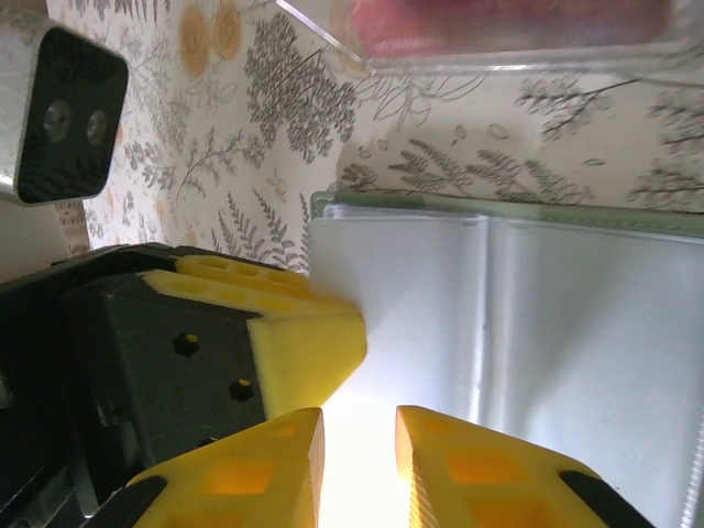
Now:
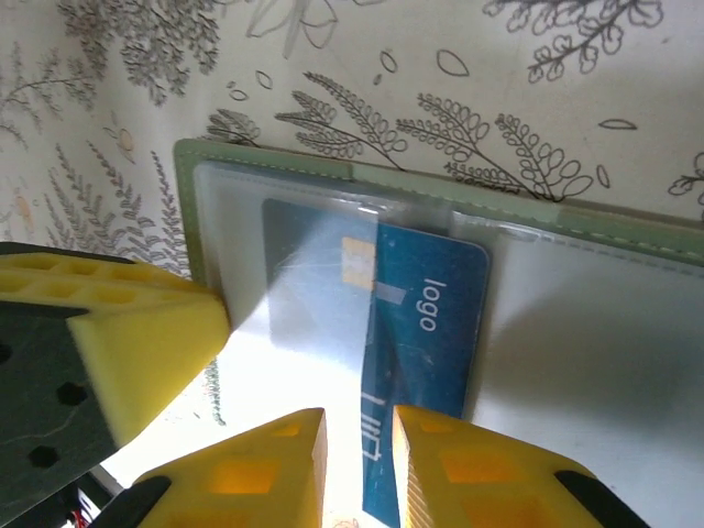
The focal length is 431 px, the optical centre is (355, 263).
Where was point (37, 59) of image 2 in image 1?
[226, 137]
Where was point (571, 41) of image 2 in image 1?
[563, 118]
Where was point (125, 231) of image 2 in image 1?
[271, 251]
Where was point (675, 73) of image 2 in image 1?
[620, 133]
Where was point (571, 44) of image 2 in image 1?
[563, 119]
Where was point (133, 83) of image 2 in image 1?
[292, 149]
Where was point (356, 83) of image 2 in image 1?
[441, 144]
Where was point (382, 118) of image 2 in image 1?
[457, 164]
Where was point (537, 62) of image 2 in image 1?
[545, 130]
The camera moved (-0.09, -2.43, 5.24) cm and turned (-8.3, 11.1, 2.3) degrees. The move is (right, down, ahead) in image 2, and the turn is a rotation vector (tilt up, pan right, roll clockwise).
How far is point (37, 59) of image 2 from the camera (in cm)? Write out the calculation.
Same point in image 1: (226, 137)
Lens distortion: small
With the camera's turn undone = (226, 137) rotated by (8.3, -11.1, -2.3) degrees = (110, 59)
Disparity in x = 110 - 37 = 73 px
Pixels from centre = 110 - 355 = -245 px
Depth = (focal length * move right - pixels from centre * move ahead) / disparity = (431 * (-0.09) - (-245) * 5.24) / 73 = (-38.79 - (-1283.8)) / 73 = 1245.01 / 73 = 17.1 cm
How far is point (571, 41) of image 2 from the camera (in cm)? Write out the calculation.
Same point in image 1: (563, 118)
Lens distortion: small
With the camera's turn undone = (563, 118) rotated by (8.3, -11.1, -2.3) degrees = (470, 51)
Disparity in x = 470 - 571 = -101 px
Pixels from centre = 470 - 355 = 115 px
Depth = (focal length * move right - pixels from centre * move ahead) / disparity = (431 * (-0.09) - 115 * 5.24) / (-101) = (-38.79 - 602.6) / (-101) = -641.39 / (-101) = 6.4 cm
